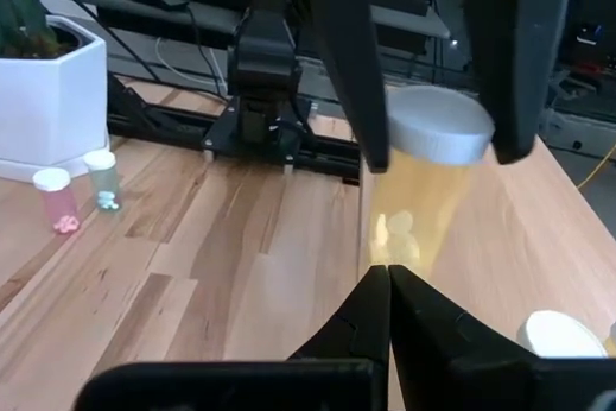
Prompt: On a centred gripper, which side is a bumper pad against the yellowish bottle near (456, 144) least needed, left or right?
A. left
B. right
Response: A

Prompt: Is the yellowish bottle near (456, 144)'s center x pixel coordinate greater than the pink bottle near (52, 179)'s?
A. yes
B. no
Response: A

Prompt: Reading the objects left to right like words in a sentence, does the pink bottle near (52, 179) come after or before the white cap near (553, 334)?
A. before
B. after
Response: A

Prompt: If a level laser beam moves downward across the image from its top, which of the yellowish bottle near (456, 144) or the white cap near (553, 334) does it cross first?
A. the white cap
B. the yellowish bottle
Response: B

